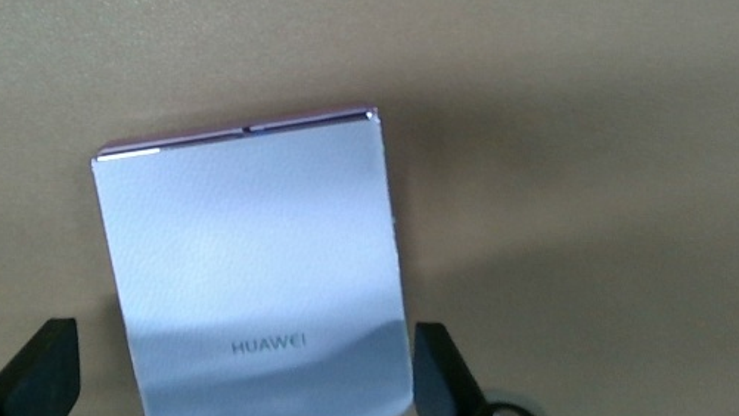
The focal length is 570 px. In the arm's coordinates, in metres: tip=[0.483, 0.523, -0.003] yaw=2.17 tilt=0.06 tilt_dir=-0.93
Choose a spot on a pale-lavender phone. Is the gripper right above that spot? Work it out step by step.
Pale-lavender phone: pixel (251, 260)
Spot straight below the gripper: (252, 336)
Offset right in the picture ≈ 0.002 m
Offset up in the picture ≈ 0.029 m
Picture right, in the arm's axes = (cos(yaw), sin(yaw)) = (cos(2.17), sin(2.17)) = (-0.564, 0.826)
Picture up, in the arm's axes = (-sin(yaw), cos(yaw)) = (-0.826, -0.564)
Move = offset right × picture right + offset up × picture up = 0.002 × (-0.564, 0.826) + 0.029 × (-0.826, -0.564) = (-0.025, -0.015) m
Goal = tip + move = (0.483, 0.523) + (-0.025, -0.015) = (0.458, 0.508) m
Distance to move = √((-0.025)² + (-0.015)²) = 0.029 m
Lined up (within 0.02 m)? 0.029 ≥ 0.02, so no
